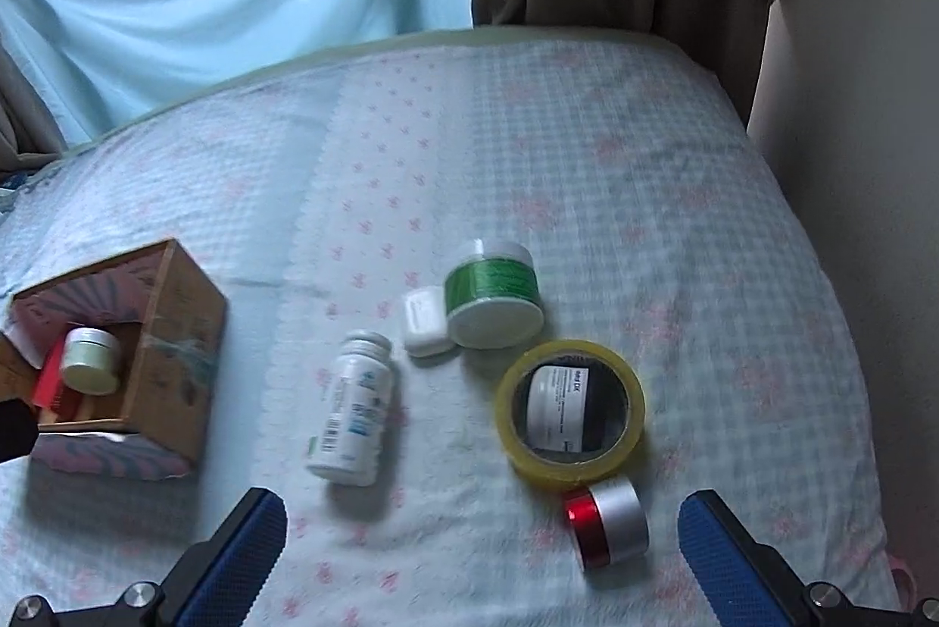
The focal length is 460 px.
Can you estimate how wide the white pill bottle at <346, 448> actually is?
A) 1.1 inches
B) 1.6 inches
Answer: B
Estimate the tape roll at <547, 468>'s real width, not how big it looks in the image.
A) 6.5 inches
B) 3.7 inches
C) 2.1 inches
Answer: B
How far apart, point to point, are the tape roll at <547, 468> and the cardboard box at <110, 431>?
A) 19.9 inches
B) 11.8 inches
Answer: B
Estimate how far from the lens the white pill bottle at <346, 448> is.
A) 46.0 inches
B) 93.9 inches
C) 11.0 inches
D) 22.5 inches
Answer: C
